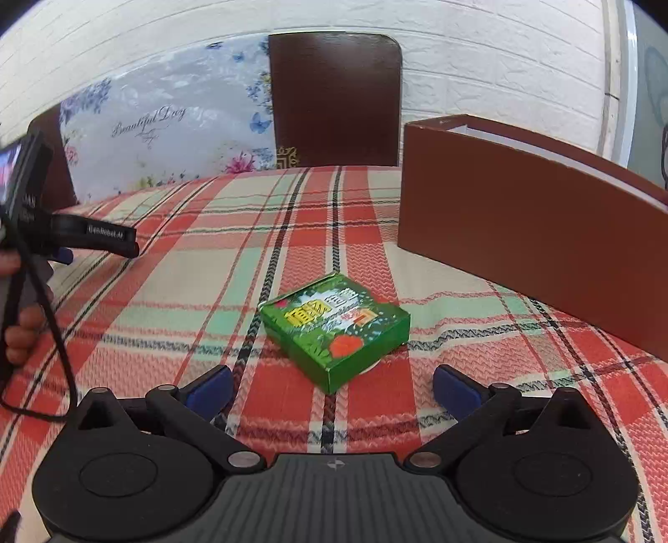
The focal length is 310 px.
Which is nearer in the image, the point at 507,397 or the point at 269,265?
the point at 507,397

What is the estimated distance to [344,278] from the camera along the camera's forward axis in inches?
7.31

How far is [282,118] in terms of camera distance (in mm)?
429

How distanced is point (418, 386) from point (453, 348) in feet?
0.109

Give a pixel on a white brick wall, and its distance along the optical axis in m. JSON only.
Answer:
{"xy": [501, 63], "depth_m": 0.373}

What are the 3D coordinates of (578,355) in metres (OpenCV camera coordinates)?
(0.147, 0.037, 0.145)

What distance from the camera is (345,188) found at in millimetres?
368

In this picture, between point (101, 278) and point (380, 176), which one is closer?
point (101, 278)

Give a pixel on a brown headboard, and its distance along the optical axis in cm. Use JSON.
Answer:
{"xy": [334, 100], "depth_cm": 41.5}

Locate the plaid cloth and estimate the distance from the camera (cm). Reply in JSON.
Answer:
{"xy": [201, 284], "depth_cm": 21.7}

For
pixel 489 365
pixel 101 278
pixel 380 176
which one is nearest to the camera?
pixel 489 365

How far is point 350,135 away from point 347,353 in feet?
1.366

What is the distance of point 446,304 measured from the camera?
0.638ft

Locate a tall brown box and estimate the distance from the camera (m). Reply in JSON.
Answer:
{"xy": [535, 217], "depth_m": 0.166}

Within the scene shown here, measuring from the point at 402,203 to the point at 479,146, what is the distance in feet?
0.258

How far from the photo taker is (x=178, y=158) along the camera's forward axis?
0.452 metres

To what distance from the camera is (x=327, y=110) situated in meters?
0.424

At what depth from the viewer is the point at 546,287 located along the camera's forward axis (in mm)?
186

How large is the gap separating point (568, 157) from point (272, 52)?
43.6 centimetres

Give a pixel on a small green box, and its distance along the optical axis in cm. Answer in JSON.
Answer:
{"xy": [336, 328], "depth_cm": 15.4}

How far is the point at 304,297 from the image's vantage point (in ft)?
0.570

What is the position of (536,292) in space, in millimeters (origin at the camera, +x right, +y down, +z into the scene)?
(144, -2, 194)
